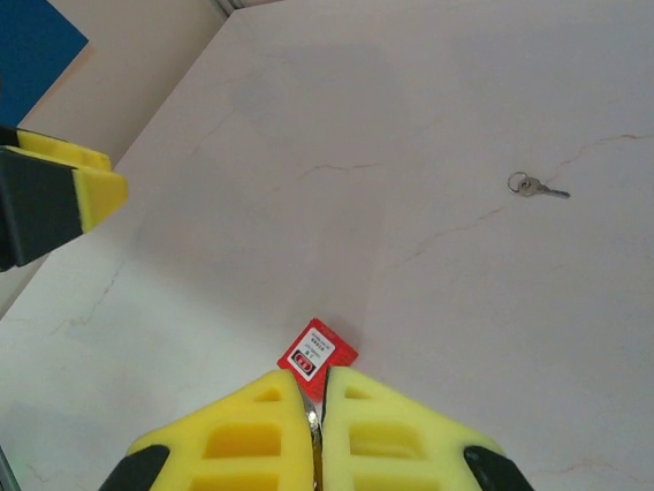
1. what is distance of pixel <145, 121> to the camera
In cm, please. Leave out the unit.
76.0
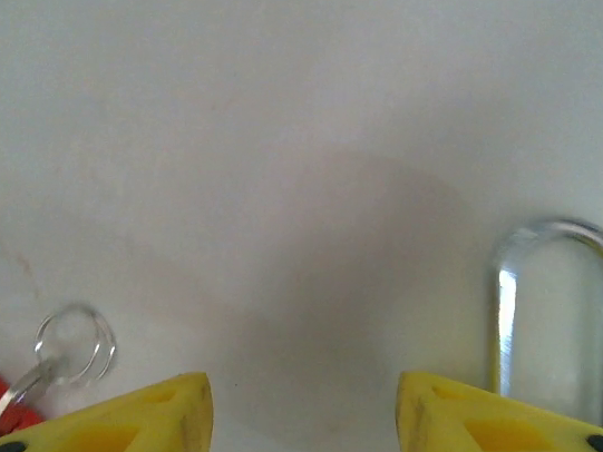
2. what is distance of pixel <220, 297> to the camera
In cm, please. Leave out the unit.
10.9
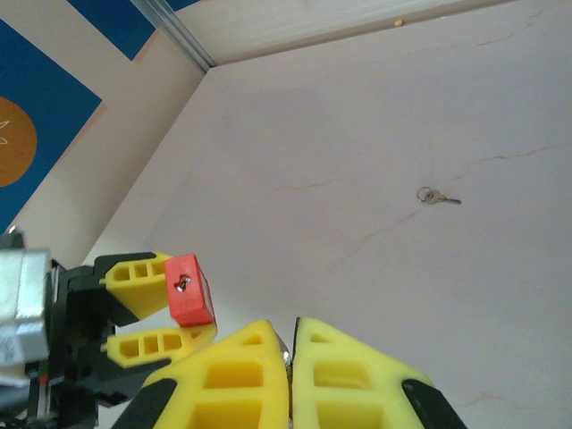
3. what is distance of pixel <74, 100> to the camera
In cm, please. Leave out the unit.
67.5
